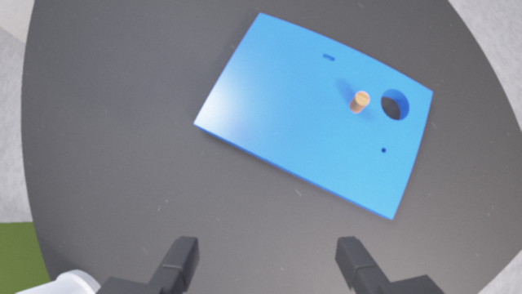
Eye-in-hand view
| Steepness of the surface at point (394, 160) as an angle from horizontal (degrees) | 0 |
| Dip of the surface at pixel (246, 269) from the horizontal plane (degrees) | 0 |
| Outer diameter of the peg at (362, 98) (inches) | 0.5 |
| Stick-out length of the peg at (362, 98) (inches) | 0.9 |
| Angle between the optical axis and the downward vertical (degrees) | 11 |
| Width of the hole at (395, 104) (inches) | 1.3 |
